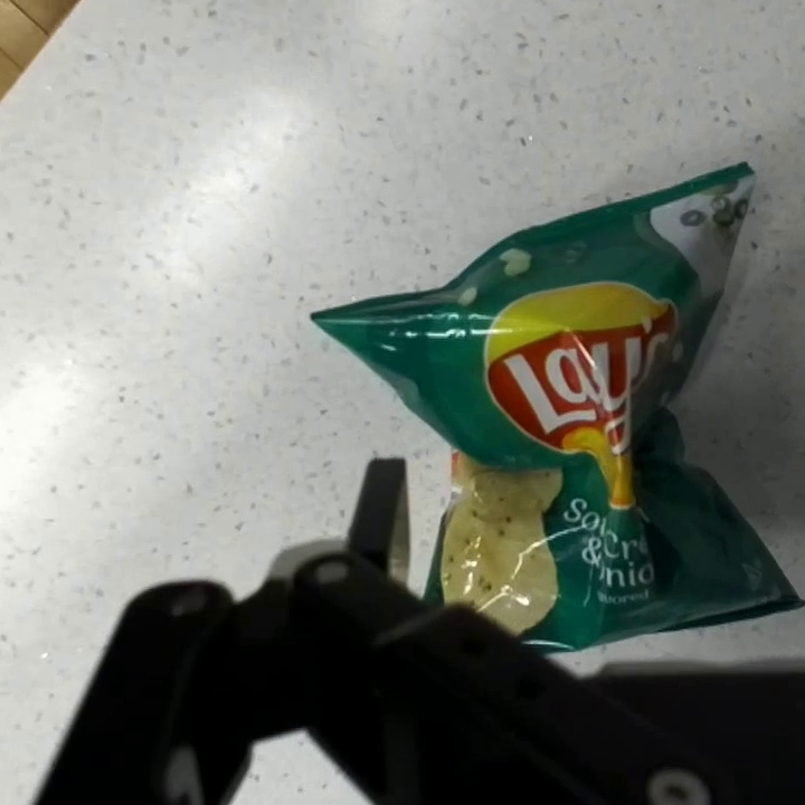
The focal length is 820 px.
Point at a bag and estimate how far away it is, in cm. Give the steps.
Location: (597, 543)
Endpoints: (528, 230), (649, 631)
Span in the image = sqrt((649 - 528)^2 + (631 - 230)^2) = 419 px
Physical span ≈ 11.3 cm
Depth = focal length * physical span / span in the image = 820 * 11.3 / 419 = 22.1 cm
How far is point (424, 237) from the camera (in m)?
0.28
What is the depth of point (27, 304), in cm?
27.9
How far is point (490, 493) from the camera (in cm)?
22.8
